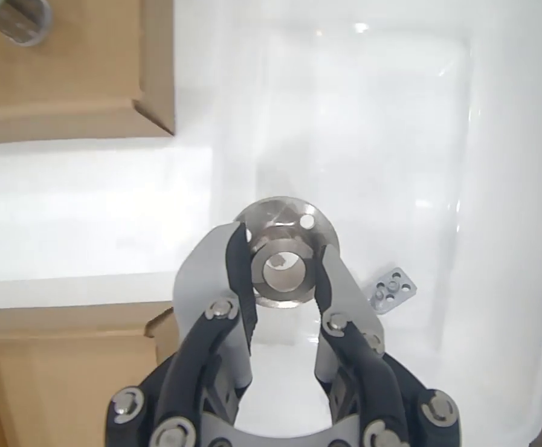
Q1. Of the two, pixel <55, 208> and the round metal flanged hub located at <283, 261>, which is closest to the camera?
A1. The round metal flanged hub located at <283, 261>

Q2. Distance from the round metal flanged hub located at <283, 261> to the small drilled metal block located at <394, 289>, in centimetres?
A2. About 14.0 cm

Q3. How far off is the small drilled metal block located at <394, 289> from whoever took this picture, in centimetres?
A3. About 23.2 cm

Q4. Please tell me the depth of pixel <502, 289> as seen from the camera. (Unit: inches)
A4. About 9.7 in

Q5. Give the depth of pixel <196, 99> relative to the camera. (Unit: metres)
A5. About 0.234 m

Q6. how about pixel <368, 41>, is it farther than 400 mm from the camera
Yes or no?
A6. No

